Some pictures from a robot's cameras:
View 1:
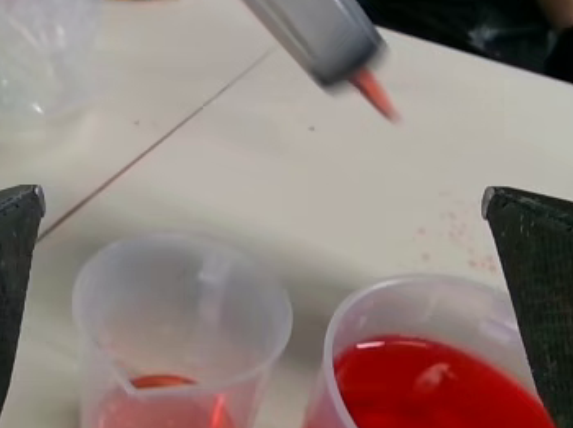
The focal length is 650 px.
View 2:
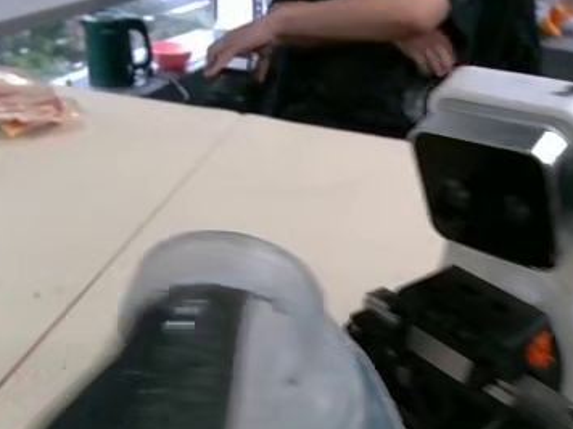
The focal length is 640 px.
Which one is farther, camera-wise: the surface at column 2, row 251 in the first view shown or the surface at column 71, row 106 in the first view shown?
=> The surface at column 71, row 106 in the first view shown
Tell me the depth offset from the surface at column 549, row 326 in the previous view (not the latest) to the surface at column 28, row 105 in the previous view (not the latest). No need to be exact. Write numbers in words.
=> Thirty-four centimetres
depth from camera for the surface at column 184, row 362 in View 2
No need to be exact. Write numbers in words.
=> Eight centimetres
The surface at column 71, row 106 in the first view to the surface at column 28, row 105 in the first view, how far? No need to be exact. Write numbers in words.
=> Three centimetres
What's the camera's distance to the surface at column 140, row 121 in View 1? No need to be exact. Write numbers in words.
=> Forty-six centimetres
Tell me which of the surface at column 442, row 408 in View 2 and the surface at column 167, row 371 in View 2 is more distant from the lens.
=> The surface at column 442, row 408 in View 2
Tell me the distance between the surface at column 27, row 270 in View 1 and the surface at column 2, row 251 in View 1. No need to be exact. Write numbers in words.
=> One centimetre
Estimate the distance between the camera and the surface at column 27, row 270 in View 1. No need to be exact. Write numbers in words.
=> Nine centimetres
